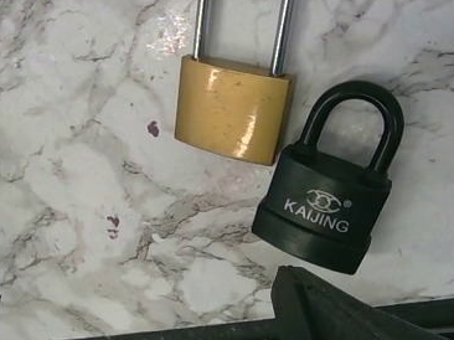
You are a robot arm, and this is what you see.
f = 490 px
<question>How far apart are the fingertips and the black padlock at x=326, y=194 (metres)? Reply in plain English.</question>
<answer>roughly 0.118 m</answer>
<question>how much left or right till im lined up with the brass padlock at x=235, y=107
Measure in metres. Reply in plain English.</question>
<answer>It's 0.044 m to the right.</answer>
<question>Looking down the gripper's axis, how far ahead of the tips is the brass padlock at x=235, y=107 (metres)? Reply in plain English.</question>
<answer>0.112 m.</answer>
